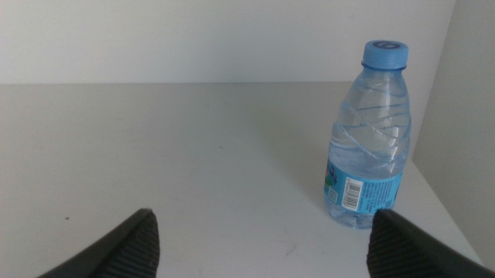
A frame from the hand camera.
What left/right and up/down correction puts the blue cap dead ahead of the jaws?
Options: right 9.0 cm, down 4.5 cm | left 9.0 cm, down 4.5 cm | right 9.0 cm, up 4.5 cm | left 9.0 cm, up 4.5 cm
right 9.0 cm, up 4.5 cm

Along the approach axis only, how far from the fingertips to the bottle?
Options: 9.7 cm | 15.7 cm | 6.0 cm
15.7 cm

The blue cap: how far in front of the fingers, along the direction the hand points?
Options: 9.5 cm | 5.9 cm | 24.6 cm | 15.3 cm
15.3 cm

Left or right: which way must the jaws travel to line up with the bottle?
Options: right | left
right

